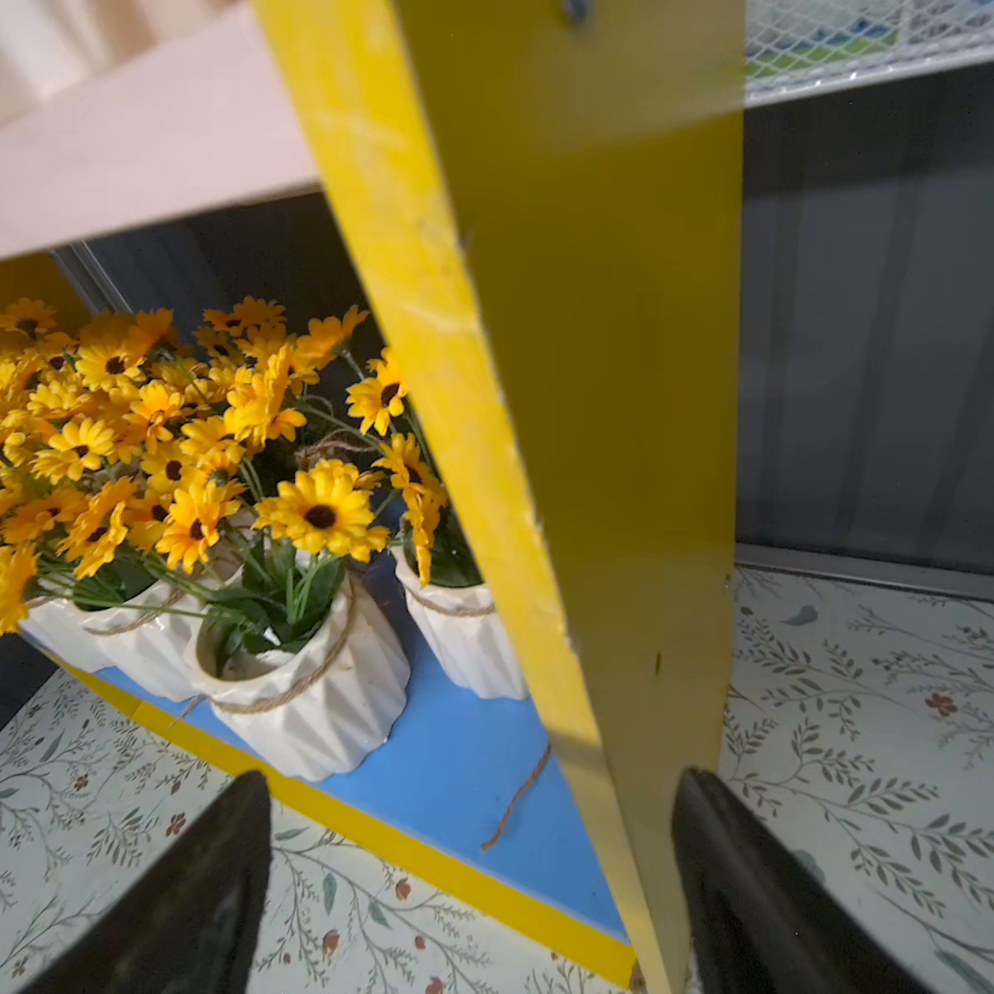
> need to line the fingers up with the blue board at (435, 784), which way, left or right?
It's left for the blue board at (435, 784).
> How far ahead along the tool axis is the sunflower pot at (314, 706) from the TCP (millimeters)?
117 millimeters in the pointing direction.
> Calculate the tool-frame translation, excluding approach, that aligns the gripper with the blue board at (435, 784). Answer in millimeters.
Move the gripper 25 millimeters left and 153 millimeters down.
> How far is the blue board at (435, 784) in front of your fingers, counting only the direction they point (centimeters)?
The blue board at (435, 784): 12.0 centimeters.
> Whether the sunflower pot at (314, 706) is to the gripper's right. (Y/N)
N
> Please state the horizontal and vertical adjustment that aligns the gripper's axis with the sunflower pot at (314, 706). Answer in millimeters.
Go 76 millimeters left and 102 millimeters down.
